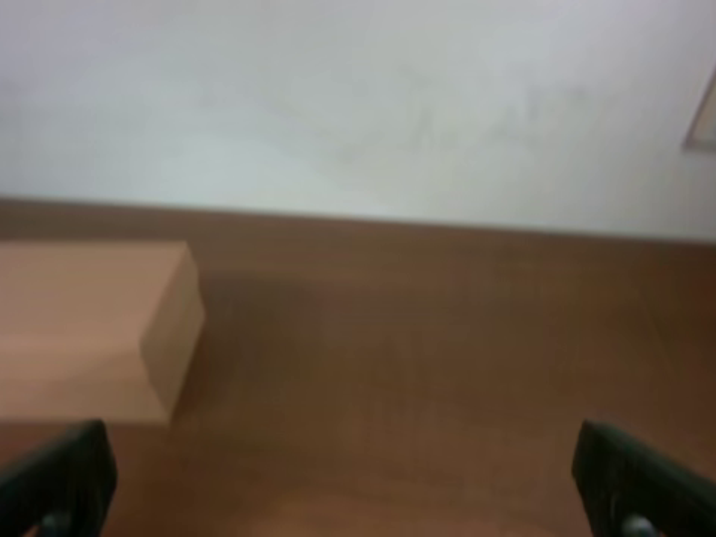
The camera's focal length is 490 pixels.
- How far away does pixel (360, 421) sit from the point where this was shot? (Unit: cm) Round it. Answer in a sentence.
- From the viewpoint of this photo, pixel (360, 421) is 42 centimetres away.
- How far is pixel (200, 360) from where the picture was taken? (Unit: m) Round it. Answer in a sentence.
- In camera coordinates, pixel (200, 360) has a depth of 0.47 metres.
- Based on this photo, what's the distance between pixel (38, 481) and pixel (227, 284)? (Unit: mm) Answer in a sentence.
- The direct distance between pixel (38, 481) and pixel (227, 284) works out to 510 millimetres.
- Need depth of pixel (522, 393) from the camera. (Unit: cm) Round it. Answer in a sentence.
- Along the camera's viewing axis, pixel (522, 393) is 45 centimetres out.
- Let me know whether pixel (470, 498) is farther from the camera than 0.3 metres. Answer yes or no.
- yes
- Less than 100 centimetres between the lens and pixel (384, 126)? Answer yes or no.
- yes
